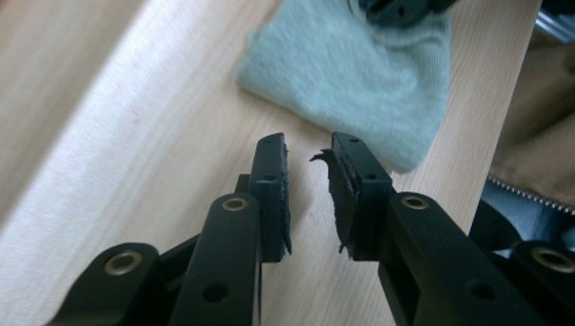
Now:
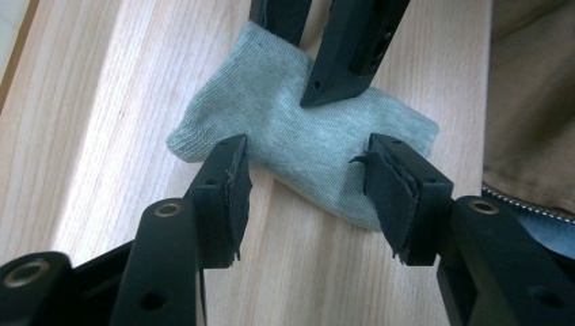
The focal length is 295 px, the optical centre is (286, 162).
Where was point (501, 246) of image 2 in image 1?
on the gripper
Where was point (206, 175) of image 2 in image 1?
on the gripper
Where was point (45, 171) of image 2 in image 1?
out of view
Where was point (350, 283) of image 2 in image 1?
[390, 171]
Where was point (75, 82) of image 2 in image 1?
out of view
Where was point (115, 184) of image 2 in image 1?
[197, 14]
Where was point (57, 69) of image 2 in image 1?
out of view
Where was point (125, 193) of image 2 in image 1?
[205, 27]
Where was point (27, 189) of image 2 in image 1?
out of view
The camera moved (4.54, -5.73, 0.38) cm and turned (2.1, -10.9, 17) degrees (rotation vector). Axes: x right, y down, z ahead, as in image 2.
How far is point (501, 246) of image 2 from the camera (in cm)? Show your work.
Same point in image 1: it moves with the camera, so can't triangulate
Depth by eye ≈ 5.6 cm
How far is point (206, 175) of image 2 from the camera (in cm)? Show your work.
Same point in image 1: it moves with the camera, so can't triangulate
Depth by eye ≈ 7.5 cm
